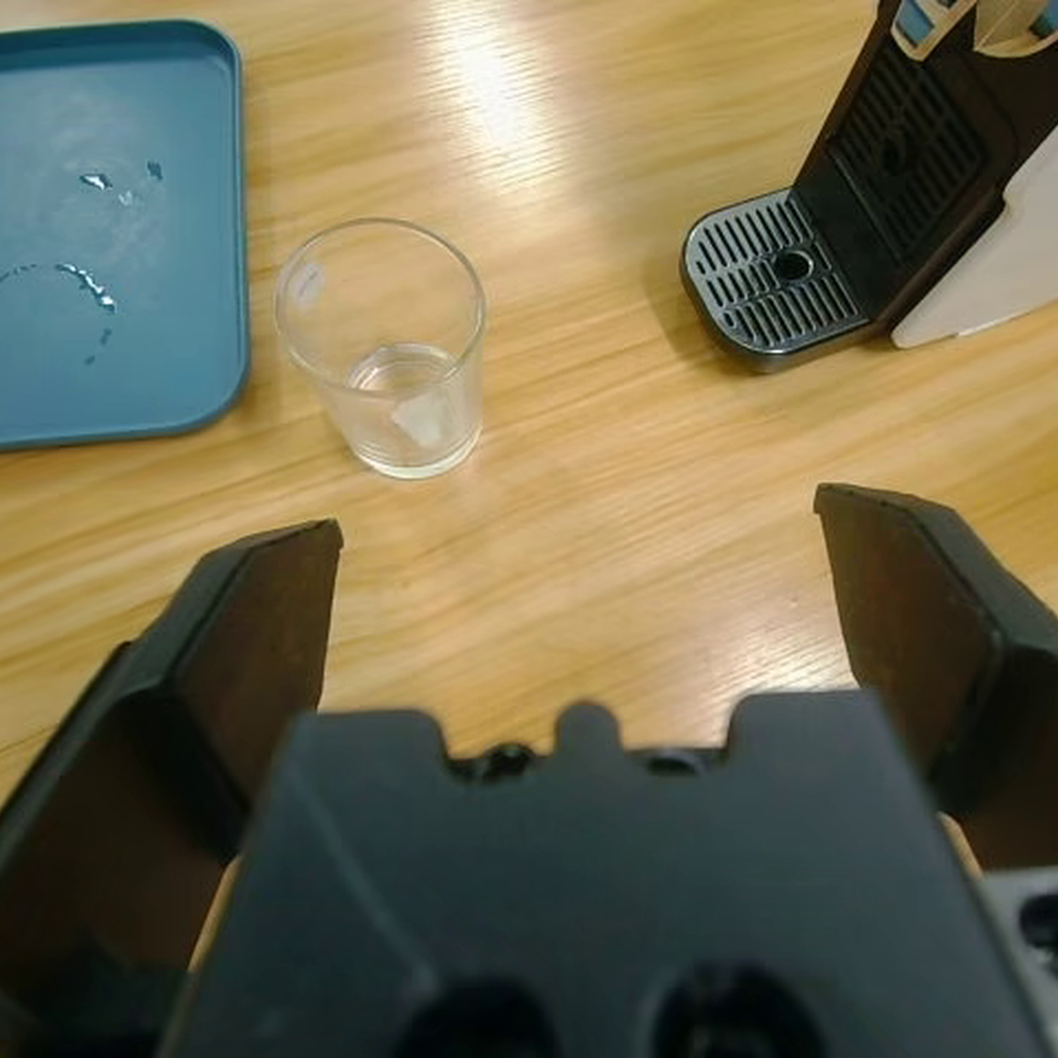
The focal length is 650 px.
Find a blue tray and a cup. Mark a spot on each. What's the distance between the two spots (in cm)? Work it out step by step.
Blue tray: at (56, 298), depth ≈ 30.1 cm
Cup: at (380, 303), depth ≈ 30.5 cm
Difference in the image plane ≈ 15.1 cm
Depth difference = 30.5 - 30.1 = 0.4 cm
Straight-line distance = √(difference in the image plane² + depth difference²) = √(15.1² + 0.4²) = 15.1 cm
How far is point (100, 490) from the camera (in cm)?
28.5
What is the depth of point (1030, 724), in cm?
7.5
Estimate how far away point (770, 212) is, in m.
0.326
